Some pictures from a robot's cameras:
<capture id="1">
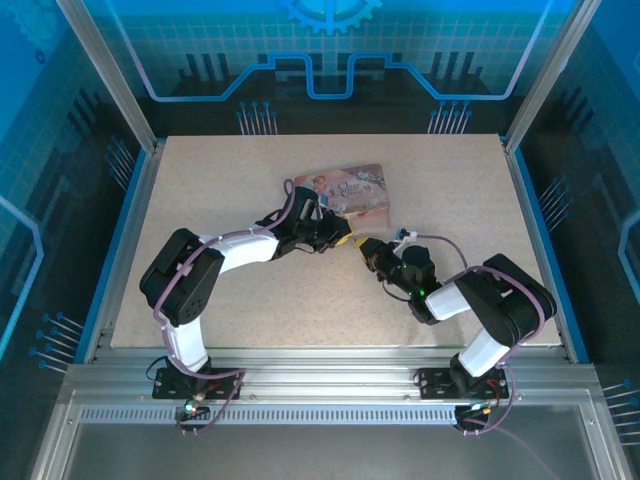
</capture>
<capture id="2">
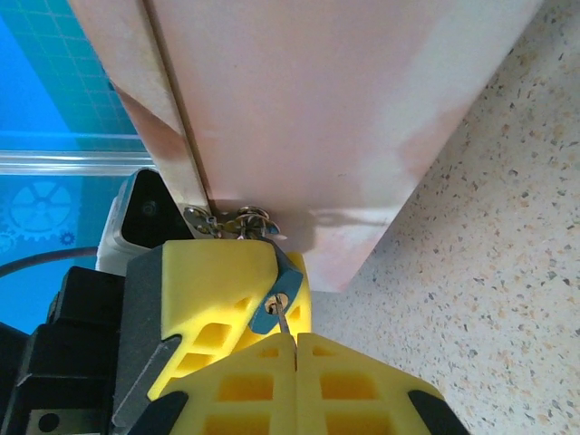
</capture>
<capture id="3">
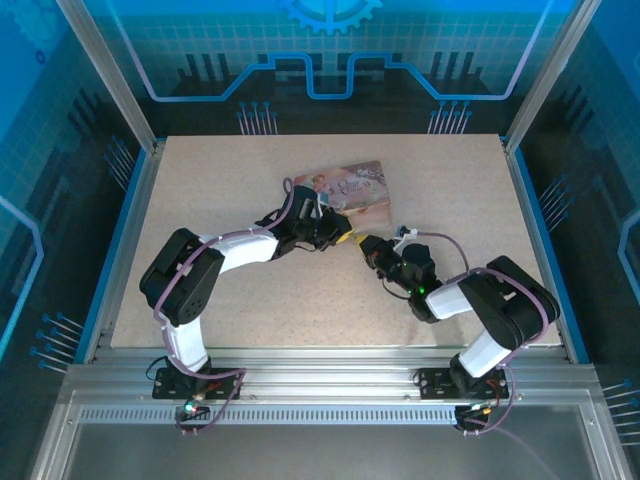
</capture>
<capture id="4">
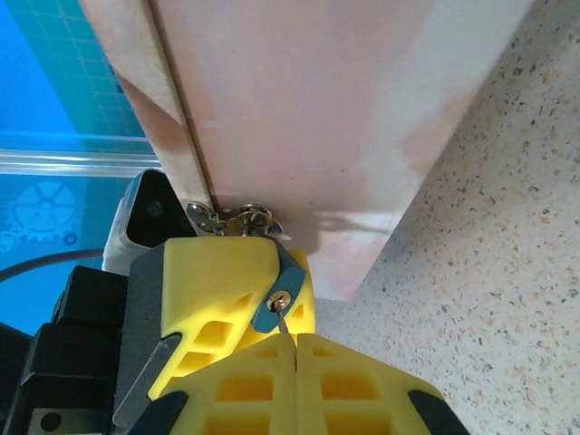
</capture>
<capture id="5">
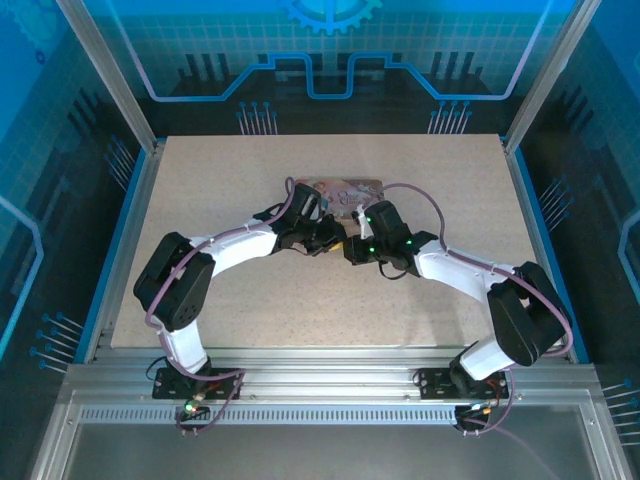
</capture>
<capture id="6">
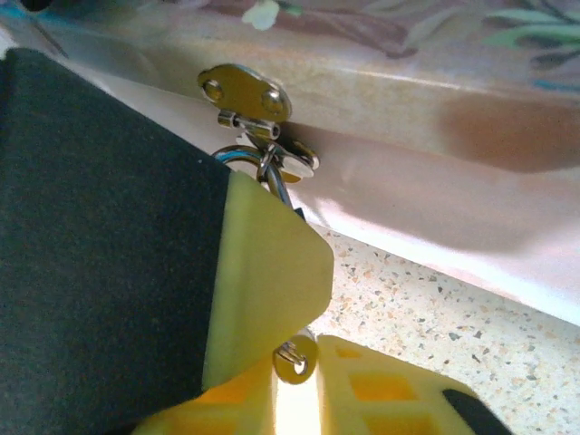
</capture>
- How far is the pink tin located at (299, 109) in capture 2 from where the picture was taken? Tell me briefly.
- Roughly 8.2 cm.
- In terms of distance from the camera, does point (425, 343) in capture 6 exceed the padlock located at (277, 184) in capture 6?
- Yes
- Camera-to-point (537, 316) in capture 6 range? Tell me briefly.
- Estimated at 14.7 cm.
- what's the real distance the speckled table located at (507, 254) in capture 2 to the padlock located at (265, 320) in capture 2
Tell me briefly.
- 10.5 cm
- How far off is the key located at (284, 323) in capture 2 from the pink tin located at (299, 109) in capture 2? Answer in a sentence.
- I'd say 6.4 cm.
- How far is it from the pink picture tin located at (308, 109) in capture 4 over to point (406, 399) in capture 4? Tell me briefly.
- Roughly 6.3 cm.
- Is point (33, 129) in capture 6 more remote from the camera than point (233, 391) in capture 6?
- No
